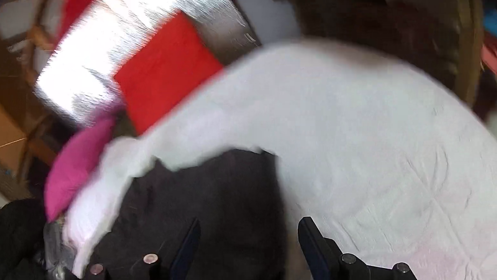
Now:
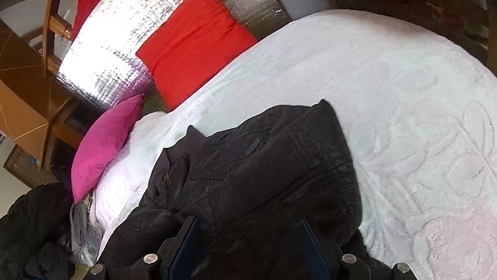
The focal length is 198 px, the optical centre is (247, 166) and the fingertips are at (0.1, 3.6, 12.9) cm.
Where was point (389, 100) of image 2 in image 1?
[337, 139]
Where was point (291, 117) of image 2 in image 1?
[239, 163]
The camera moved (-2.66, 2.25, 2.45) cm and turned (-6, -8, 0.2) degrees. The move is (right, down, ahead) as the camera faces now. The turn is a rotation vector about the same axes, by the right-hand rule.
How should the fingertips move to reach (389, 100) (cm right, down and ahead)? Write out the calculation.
Same point in image 1: (337, 139)
Lens distortion: too large to triangulate
Depth by eye ≈ 17.7 cm
Right of the camera ≈ 16.7 cm
Down from the camera ≈ -7.7 cm
From the fingertips = (right, down, depth) - fingertips = (16.7, -7.7, 17.7) - (0.1, 3.6, 12.9) = (16.6, -11.3, 4.8) cm
Between the fingers? no
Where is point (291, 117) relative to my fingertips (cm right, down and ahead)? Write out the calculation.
Same point in image 1: (239, 163)
Lens distortion: too large to triangulate
Depth by eye ≈ 20.6 cm
Right of the camera ≈ 4.9 cm
Down from the camera ≈ -5.4 cm
From the fingertips = (right, down, depth) - fingertips = (4.9, -5.4, 20.6) - (0.1, 3.6, 12.9) = (4.8, -9.0, 7.7) cm
Between the fingers? no
